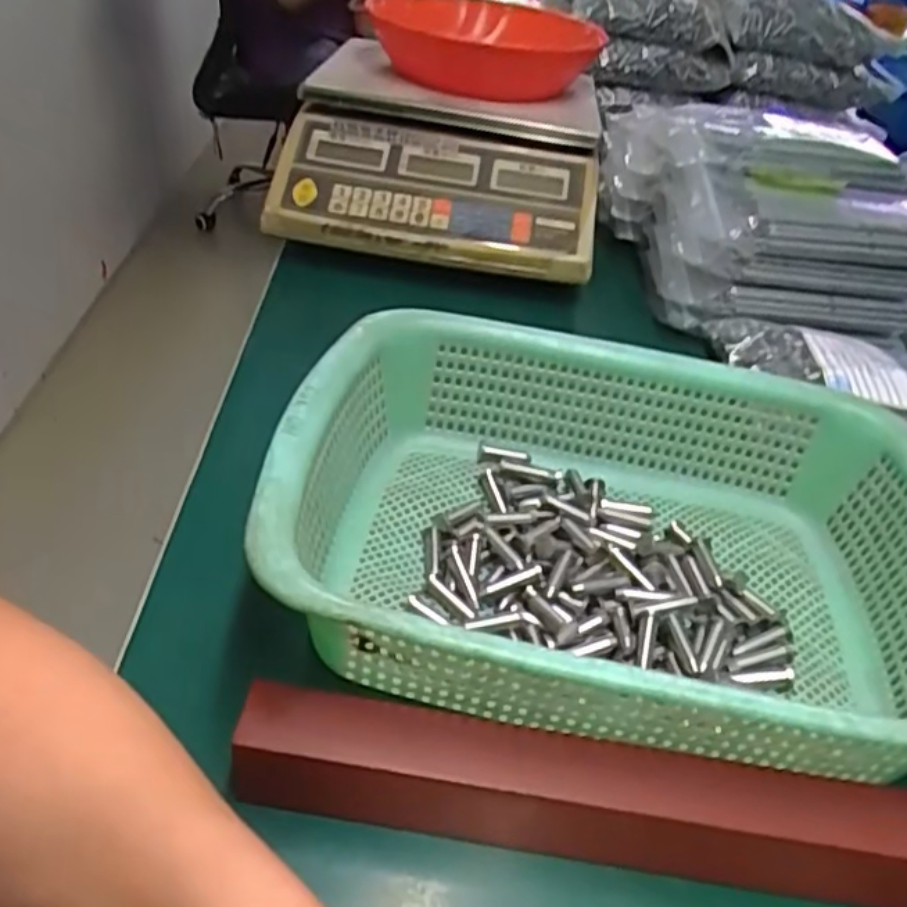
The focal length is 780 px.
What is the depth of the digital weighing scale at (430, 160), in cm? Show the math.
Endpoints: (282, 143), (597, 195)
Physical size ~ 27.3 cm
Apparent size = sqrt((597 - 282)**2 + (195 - 143)**2) = 319 px
Depth = focal length * physical size / apparent size = 780 * 27.3 / 319 = 66.8 cm
